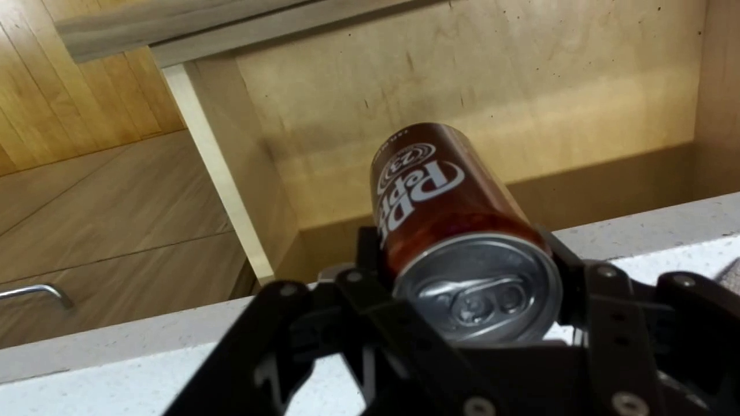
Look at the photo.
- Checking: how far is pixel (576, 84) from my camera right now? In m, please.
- 0.323 m.
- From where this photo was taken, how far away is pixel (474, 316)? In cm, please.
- 12.9 cm.
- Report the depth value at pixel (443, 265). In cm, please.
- 12.3 cm.
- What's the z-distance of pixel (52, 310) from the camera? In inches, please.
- 14.4 in.
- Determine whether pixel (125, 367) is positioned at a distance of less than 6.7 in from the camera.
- No.
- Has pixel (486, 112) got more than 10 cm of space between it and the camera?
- Yes.
